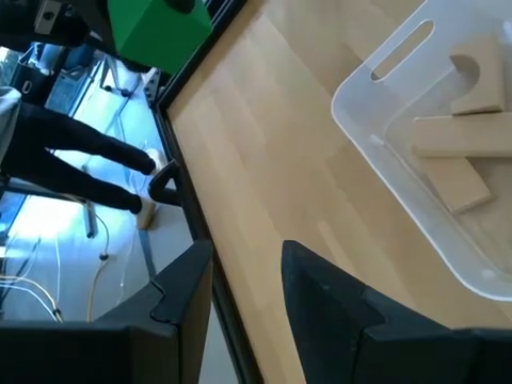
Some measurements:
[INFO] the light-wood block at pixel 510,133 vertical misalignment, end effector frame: 1.4 cm up
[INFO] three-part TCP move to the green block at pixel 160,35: 3.3 cm to the left, 6.9 cm up, 6.0 cm forward
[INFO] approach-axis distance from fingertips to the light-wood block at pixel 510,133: 15.0 cm
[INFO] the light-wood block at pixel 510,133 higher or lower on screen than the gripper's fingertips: higher
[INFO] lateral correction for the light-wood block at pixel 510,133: 20.0 cm to the right
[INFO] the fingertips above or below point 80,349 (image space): above
